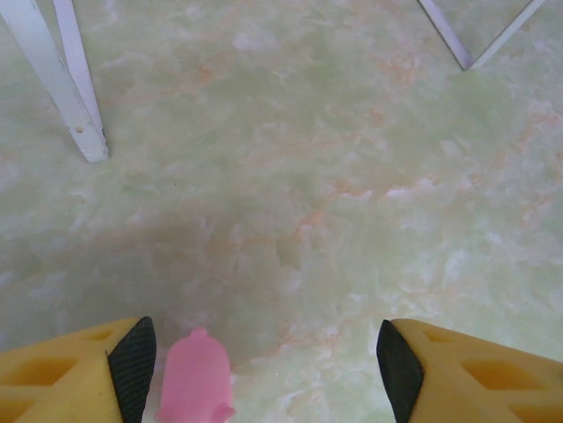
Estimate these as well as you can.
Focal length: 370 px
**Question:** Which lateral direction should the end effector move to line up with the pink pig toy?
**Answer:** left

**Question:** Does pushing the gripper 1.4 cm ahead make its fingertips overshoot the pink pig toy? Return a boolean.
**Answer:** false

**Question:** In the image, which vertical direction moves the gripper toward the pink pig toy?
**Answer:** down

